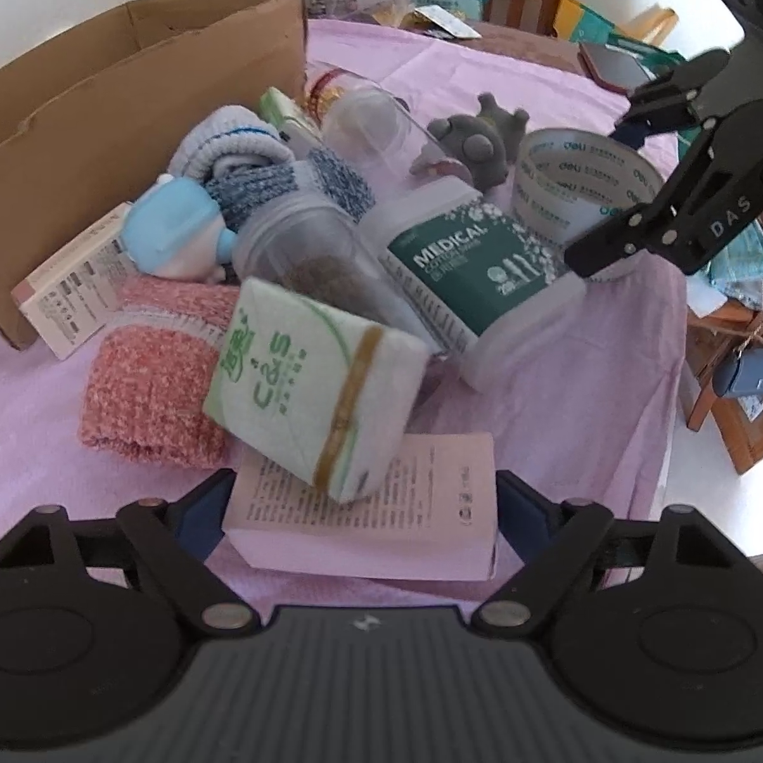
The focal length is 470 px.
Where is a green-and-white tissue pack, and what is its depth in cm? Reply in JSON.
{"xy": [313, 383], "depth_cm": 11.9}
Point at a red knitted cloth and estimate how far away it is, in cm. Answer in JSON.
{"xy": [151, 372], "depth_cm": 16.1}
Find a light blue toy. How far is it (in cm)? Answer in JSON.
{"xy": [175, 235], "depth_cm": 18.1}
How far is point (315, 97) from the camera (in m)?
0.290
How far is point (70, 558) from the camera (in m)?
0.068
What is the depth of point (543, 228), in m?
0.216
